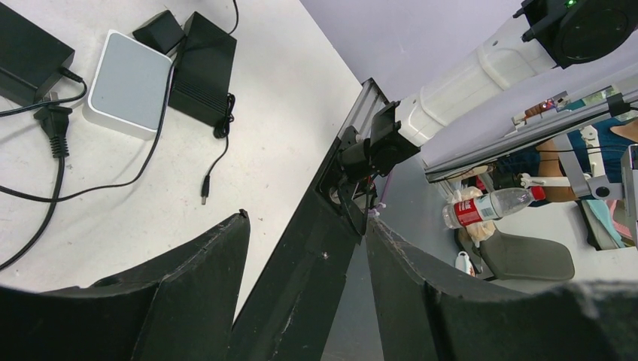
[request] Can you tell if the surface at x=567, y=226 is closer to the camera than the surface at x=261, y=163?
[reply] No.
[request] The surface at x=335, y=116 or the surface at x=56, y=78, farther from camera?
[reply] The surface at x=335, y=116.
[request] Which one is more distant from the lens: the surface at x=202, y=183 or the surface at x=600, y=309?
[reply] The surface at x=202, y=183.
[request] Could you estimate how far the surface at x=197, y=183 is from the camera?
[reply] 37.7 cm.
